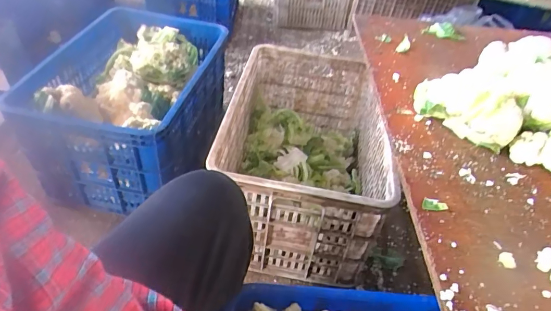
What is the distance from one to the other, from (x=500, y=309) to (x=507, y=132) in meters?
0.320

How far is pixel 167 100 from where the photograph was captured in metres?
0.961

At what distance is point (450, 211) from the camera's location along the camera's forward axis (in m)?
0.588

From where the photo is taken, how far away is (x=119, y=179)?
2.863ft

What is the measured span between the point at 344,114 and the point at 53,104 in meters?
0.769

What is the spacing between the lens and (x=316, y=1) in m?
1.808

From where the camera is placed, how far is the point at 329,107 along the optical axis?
3.852 feet

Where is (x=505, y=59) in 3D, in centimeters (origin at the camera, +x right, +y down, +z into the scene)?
(46.0, -19.2, 78.0)

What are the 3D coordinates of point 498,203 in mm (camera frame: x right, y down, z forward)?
(349, 75, 613)

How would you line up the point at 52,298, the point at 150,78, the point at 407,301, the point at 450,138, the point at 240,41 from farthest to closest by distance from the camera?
the point at 240,41
the point at 150,78
the point at 450,138
the point at 407,301
the point at 52,298

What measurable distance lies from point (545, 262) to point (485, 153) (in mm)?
226

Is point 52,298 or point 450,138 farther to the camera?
point 450,138

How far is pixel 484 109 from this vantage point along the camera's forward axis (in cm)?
65.8

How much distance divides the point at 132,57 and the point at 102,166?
31.0 cm

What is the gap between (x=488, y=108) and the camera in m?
0.654

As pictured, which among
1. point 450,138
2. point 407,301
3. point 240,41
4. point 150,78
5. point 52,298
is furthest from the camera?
point 240,41

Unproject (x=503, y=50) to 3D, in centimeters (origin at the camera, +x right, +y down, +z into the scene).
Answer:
(46.8, -21.4, 80.2)

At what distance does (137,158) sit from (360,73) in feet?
2.062

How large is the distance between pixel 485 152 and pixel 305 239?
37.0 centimetres

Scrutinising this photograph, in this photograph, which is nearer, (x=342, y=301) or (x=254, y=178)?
(x=342, y=301)

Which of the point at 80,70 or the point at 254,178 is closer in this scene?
the point at 254,178

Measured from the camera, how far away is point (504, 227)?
57.3 centimetres

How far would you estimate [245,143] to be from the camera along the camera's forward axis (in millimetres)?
1076
